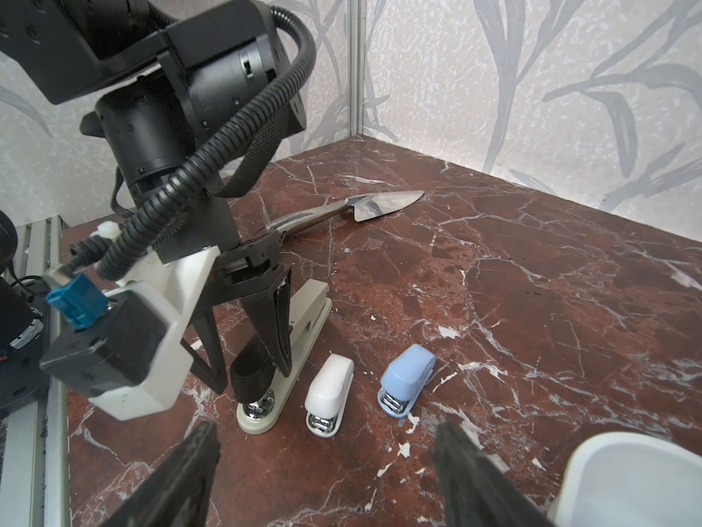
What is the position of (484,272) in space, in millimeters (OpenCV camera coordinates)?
(164, 11, 392)

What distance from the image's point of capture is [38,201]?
48.8 cm

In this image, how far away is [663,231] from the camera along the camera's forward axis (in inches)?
18.06

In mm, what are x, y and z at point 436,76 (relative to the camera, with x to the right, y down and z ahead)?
(177, -375, 658)

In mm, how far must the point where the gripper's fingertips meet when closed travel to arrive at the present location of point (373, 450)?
167

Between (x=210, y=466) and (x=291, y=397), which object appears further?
(x=291, y=397)

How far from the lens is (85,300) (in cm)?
10.8

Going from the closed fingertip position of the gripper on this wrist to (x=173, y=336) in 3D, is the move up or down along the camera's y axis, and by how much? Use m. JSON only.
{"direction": "up", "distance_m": 0.019}

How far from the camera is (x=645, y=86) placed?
17.82 inches

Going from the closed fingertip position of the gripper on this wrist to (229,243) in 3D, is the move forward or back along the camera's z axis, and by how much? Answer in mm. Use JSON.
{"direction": "forward", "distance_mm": 99}

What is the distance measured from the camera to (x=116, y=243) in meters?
0.105

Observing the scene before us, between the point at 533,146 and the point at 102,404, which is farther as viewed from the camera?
the point at 533,146

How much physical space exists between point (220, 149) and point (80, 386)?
0.105 meters

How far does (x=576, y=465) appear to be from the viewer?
171mm

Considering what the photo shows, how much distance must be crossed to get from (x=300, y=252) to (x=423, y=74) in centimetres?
50.9

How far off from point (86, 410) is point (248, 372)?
0.175 metres

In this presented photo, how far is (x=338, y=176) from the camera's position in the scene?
623 mm

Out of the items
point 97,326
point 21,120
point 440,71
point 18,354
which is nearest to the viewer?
point 97,326

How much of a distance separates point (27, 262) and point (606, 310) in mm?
772

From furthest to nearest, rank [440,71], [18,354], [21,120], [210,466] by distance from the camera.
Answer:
[440,71], [21,120], [18,354], [210,466]

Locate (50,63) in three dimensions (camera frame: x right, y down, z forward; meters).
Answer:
(-0.141, -0.088, 0.126)

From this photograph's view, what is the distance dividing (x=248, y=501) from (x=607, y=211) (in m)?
0.635

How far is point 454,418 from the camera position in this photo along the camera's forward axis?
25.4 centimetres

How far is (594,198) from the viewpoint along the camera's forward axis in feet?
1.765

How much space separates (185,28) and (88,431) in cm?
29.9

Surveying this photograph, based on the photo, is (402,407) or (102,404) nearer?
(102,404)

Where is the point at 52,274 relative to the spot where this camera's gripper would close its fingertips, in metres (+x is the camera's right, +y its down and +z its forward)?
(-0.104, -0.047, 0.009)
